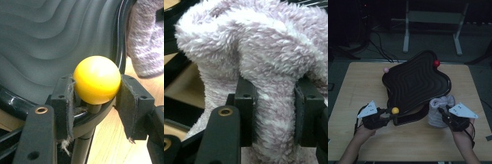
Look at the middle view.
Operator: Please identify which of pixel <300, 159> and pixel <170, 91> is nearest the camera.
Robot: It looks like pixel <300, 159> is nearer.
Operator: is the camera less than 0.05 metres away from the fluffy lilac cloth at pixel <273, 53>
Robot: no
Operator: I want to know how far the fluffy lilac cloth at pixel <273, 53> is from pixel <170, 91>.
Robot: It's about 0.262 metres.
